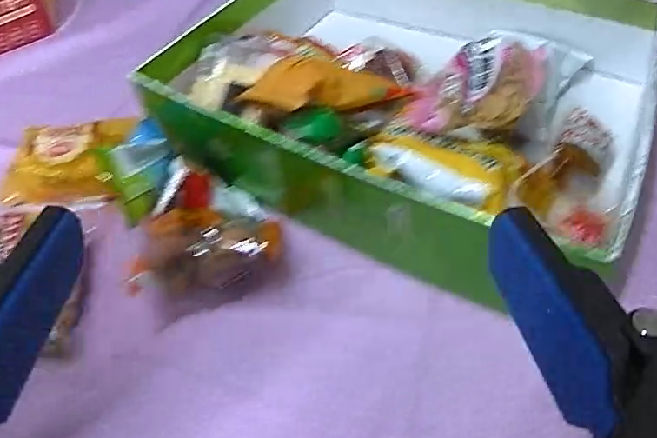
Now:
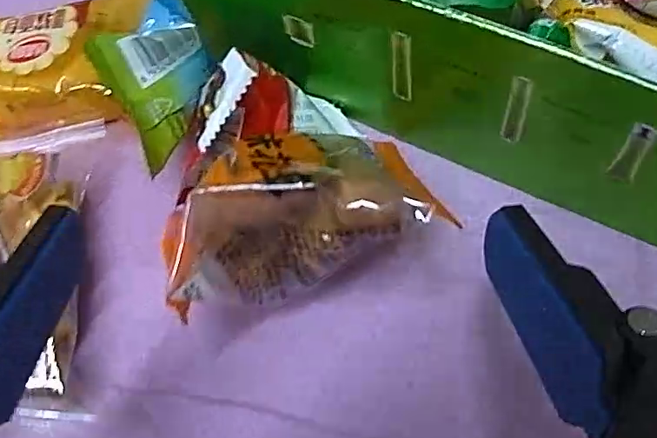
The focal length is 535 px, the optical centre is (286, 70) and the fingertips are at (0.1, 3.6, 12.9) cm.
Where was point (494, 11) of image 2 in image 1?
[323, 141]
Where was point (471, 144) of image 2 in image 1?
[326, 222]
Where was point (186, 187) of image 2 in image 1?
[146, 232]
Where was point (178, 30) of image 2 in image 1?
[152, 145]
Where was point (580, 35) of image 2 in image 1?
[376, 155]
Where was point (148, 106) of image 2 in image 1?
[130, 187]
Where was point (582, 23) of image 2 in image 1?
[381, 148]
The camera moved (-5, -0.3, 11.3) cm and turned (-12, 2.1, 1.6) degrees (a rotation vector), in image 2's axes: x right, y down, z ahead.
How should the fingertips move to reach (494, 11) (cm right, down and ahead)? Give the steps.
Match in image 1: (323, 141)
Lens distortion: small
Without the rotation = (323, 141) rotated by (12, -2.1, -1.6) degrees = (304, 28)
Disparity in x = 304 - 494 = -190 px
Pixels from centre = 304 - 286 = 18 px
Depth = (focal length * move right - pixels from centre * move ahead) / disparity = (535 * (-5) - 18 * 11.3) / (-190) = (-2675 - 203.4) / (-190) = -2878.4 / (-190) = 15.1 cm
Right of the camera ~ 6.3 cm
Down from the camera ~ -1.8 cm
From the fingertips = (right, down, depth) - fingertips = (6.3, -1.8, 15.1) - (0.1, 3.6, 12.9) = (6.2, -5.4, 2.2) cm
Between the fingers? no
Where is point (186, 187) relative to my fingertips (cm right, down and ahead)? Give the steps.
Match in image 1: (146, 232)
Lens distortion: too large to triangulate
Depth by eye ~ 14.8 cm
Right of the camera = (x - centre x) * depth / focal length = (186 - 286) * 14.8 / 535 = -2.8 cm
Down from the camera = (y - centre y) * depth / focal length = (187 - 70) * 14.8 / 535 = 3.2 cm
From the fingertips = (right, down, depth) - fingertips = (-2.8, 3.2, 14.8) - (0.1, 3.6, 12.9) = (-2.9, -0.4, 1.9) cm
Between the fingers? no
